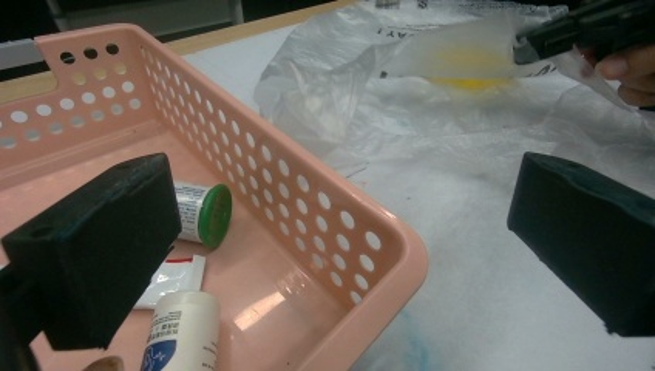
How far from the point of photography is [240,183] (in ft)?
0.731

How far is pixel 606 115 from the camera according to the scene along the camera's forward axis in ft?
1.075

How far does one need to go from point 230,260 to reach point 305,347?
6.9 cm

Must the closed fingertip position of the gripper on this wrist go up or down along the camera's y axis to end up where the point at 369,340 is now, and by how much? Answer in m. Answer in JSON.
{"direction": "down", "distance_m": 0.050}

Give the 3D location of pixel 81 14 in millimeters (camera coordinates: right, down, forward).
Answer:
(-980, -680, 1321)

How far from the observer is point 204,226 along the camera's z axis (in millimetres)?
191

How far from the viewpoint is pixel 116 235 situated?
6.1 centimetres

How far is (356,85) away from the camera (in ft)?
1.164

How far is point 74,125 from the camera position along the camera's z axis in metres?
0.266

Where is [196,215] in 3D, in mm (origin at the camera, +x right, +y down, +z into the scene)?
(-74, 17, 189)

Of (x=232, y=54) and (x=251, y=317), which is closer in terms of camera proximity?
(x=251, y=317)

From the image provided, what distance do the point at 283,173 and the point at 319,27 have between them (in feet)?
1.140

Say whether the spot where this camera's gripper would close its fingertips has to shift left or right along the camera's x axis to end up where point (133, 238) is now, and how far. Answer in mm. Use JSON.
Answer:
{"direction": "left", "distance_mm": 43}

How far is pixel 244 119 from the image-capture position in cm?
18.1

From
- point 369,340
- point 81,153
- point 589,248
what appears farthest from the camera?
point 81,153

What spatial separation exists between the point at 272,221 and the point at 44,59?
20.2 cm

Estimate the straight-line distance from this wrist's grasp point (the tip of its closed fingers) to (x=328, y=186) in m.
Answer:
0.042

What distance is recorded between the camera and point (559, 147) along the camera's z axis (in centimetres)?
30.2

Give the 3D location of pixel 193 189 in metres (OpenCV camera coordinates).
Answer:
(-0.079, 0.002, 0.198)

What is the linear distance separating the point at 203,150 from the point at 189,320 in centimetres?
13.6

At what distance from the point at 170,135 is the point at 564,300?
1.035 feet

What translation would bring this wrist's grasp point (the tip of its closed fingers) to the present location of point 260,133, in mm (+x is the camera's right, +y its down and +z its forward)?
(-40, -23, 67)

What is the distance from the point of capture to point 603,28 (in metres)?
0.231

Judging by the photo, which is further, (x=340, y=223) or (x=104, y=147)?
(x=104, y=147)

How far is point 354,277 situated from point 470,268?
0.092m

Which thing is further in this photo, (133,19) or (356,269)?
(133,19)

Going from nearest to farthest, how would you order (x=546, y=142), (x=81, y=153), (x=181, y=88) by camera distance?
(x=181, y=88), (x=81, y=153), (x=546, y=142)
